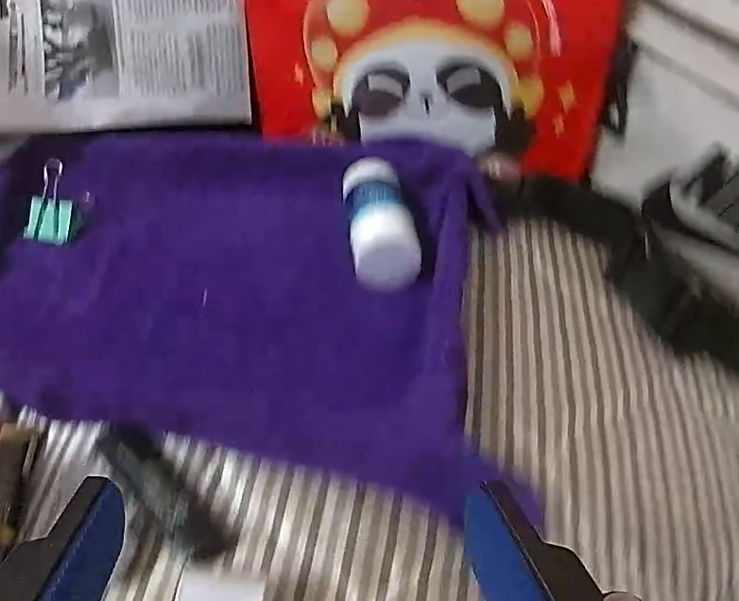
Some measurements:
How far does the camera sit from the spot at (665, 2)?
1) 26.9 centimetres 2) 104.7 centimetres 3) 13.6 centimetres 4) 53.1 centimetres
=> 1
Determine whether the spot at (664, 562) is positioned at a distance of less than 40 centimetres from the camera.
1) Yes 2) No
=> 1
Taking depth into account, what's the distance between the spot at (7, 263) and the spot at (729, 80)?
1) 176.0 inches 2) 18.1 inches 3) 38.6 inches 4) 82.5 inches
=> 2
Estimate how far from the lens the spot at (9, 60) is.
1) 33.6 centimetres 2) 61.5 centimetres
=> 1
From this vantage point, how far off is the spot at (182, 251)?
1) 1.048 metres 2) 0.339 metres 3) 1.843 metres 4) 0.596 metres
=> 2
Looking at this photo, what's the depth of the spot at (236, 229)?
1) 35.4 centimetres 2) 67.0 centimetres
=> 1
